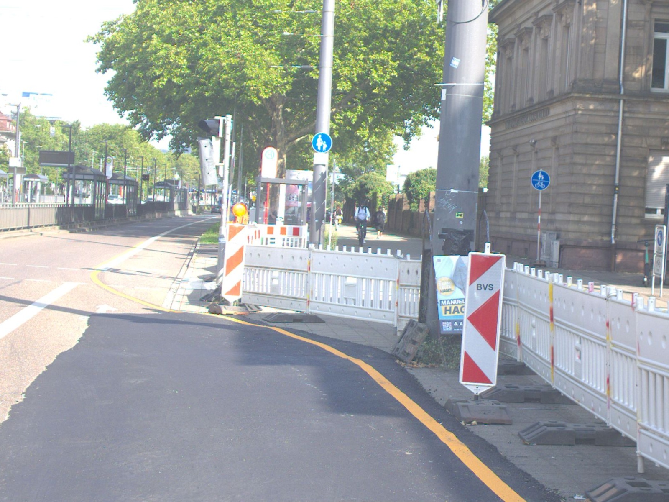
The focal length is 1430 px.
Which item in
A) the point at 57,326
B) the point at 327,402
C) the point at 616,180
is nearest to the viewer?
the point at 327,402

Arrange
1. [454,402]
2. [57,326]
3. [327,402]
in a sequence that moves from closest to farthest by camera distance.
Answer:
[327,402] → [454,402] → [57,326]

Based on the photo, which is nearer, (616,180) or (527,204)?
(616,180)

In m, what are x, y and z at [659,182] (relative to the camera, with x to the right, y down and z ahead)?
(9.94, -2.08, 43.67)

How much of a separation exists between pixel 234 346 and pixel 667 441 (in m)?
7.37

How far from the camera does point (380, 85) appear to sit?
6610 centimetres

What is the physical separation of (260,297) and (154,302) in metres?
1.64

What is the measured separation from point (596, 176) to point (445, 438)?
34.7 m

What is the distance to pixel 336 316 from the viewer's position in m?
20.4

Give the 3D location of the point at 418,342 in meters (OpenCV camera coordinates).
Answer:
(0.88, 0.95, 14.99)

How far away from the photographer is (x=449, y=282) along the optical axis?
14833 millimetres

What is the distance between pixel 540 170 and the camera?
4328 centimetres

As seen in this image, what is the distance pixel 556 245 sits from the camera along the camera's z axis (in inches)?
1764

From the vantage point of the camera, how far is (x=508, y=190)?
57.0 metres

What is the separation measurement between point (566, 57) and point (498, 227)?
498 inches

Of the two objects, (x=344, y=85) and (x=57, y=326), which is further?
(x=344, y=85)

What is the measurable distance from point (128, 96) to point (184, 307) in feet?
131

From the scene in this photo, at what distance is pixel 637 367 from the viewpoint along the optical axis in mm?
9680

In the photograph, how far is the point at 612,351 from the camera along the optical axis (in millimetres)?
10449

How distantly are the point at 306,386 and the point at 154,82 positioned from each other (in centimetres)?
4875

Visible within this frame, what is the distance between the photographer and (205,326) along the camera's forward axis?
17617 mm

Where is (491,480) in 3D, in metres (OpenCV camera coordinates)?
(0.91, 1.33, 8.37)
